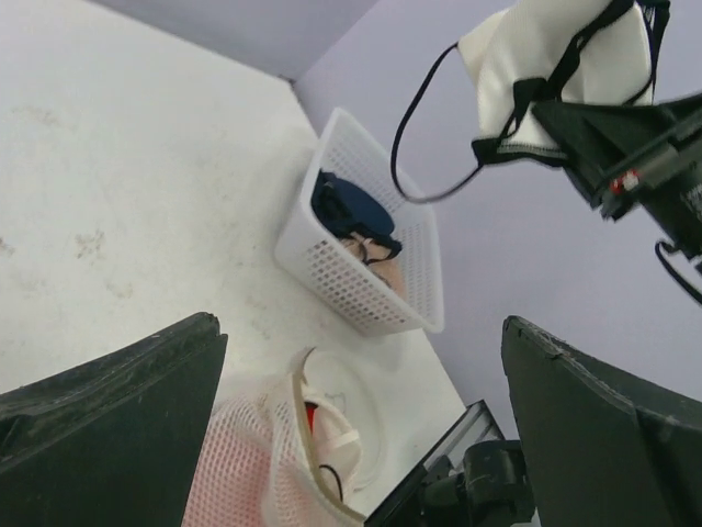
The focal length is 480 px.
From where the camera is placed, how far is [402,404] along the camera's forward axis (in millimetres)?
662

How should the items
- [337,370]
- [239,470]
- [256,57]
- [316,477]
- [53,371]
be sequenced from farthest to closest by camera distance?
1. [256,57]
2. [337,370]
3. [53,371]
4. [239,470]
5. [316,477]

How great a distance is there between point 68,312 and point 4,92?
0.224m

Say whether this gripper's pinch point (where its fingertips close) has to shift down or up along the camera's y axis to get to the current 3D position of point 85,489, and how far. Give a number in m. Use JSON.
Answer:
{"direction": "down", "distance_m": 0.020}

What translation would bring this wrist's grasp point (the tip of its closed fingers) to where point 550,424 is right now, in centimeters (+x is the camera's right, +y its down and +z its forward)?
(4.2, 1.7, -4.6)

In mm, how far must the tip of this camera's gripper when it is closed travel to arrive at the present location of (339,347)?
482

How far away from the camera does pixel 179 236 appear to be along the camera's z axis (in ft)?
1.696

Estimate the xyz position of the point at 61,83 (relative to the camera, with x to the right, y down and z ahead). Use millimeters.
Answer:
(-299, -186, 505)

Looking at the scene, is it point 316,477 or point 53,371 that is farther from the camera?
point 53,371

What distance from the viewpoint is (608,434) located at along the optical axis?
0.076 m

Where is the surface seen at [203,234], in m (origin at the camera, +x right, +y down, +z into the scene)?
(-0.166, -0.033, 0.545)

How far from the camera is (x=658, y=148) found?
0.300 m

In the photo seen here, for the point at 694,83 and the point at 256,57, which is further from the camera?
the point at 256,57

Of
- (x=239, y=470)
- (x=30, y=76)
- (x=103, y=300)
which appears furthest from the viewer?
(x=30, y=76)

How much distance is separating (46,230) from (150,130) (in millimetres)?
207

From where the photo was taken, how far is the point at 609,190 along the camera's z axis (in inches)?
12.59

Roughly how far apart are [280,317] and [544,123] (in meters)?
0.360

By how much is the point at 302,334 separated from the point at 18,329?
0.296 metres

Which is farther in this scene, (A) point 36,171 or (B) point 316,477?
(A) point 36,171

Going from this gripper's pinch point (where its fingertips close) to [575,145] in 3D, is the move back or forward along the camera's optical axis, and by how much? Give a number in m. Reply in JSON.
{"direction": "forward", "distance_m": 0.183}

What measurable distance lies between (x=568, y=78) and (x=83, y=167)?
43.9 cm

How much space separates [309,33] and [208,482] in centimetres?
81.3

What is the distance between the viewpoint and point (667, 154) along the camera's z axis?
0.296m

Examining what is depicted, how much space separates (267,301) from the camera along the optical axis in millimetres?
566

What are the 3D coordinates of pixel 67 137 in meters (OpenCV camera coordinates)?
(-0.275, -0.122, 0.474)

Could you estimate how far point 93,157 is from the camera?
1.594 feet

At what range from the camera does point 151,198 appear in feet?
1.692
